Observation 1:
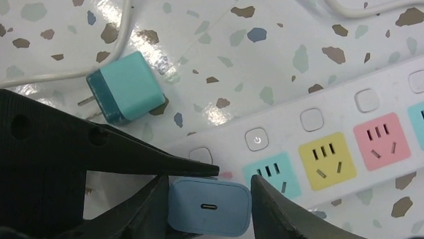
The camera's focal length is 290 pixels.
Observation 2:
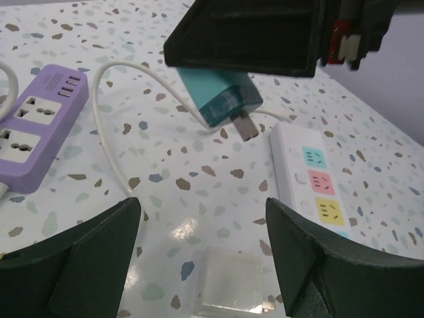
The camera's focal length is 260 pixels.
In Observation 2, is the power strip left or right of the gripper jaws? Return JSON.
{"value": "left"}
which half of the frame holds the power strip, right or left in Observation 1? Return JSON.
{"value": "right"}
